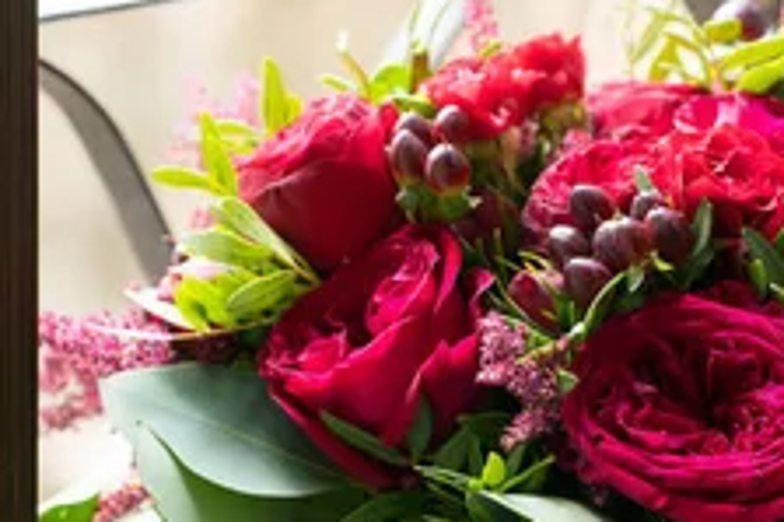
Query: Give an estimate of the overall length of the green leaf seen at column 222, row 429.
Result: 2.7 inches.
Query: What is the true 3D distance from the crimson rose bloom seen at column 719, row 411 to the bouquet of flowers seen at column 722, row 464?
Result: 1.0 inches.
